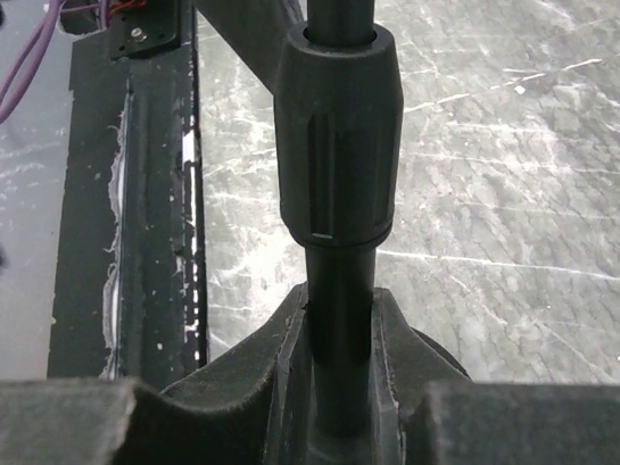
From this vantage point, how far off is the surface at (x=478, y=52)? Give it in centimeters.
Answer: 37.9
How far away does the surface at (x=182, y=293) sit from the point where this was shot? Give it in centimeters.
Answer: 36.7
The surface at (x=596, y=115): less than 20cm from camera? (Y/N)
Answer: N
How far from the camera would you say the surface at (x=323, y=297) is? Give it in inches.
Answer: 4.5
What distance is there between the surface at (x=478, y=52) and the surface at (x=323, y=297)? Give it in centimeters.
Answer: 33.4
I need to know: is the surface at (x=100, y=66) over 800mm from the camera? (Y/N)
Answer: N
